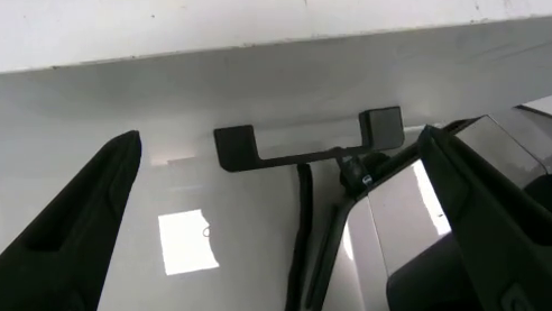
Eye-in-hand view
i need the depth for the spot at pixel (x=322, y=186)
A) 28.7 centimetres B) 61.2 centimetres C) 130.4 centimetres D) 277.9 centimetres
B) 61.2 centimetres

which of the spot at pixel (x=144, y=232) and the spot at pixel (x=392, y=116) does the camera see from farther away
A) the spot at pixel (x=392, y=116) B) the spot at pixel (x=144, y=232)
B) the spot at pixel (x=144, y=232)

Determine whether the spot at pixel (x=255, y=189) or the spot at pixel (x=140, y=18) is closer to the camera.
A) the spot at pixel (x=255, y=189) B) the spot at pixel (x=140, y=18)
B) the spot at pixel (x=140, y=18)

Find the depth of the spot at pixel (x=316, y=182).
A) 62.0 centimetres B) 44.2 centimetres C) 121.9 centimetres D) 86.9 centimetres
A) 62.0 centimetres

